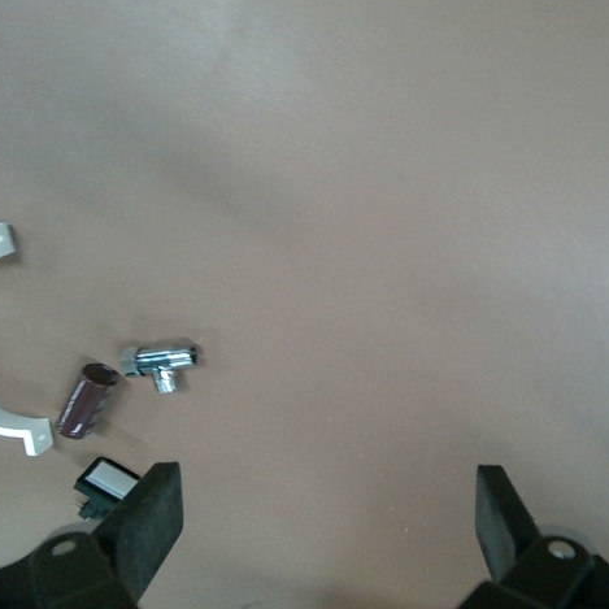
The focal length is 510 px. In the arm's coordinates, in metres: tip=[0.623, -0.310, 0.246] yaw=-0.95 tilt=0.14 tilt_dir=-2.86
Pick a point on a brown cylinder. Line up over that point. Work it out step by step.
Brown cylinder: pixel (86, 400)
Spot straight below the gripper: (360, 313)
Error right in the image ≈ -0.228 m
Error up in the image ≈ -0.067 m
Image right, in the arm's axes = (cos(yaw), sin(yaw)) = (cos(-0.95), sin(-0.95)) = (0.582, -0.813)
Image up, in the arm's axes = (-sin(yaw), cos(yaw)) = (0.813, 0.582)
Move = error right × image right + error up × image up = -0.228 × (0.582, -0.813) + (-0.067) × (0.813, 0.582) = (-0.187, 0.146) m
New position = tip + move = (0.623, -0.310) + (-0.187, 0.146) = (0.436, -0.164) m
Length of the move = √((-0.187)² + 0.146²) = 0.237 m
Already lined up (within 0.02 m)? 0.237 ≥ 0.02, so no
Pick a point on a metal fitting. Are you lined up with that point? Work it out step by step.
Metal fitting: pixel (162, 362)
Spot straight below the gripper: (360, 313)
Error right in the image ≈ -0.161 m
Error up in the image ≈ -0.036 m
Image right, in the arm's axes = (cos(yaw), sin(yaw)) = (cos(-0.95), sin(-0.95)) = (0.582, -0.813)
Image up, in the arm's axes = (-sin(yaw), cos(yaw)) = (0.813, 0.582)
Move = error right × image right + error up × image up = -0.161 × (0.582, -0.813) + (-0.036) × (0.813, 0.582) = (-0.123, 0.110) m
New position = tip + move = (0.623, -0.310) + (-0.123, 0.110) = (0.500, -0.200) m
Length of the move = √((-0.123)² + 0.110²) = 0.165 m
Lined up (within 0.02 m)? 0.165 ≥ 0.02, so no
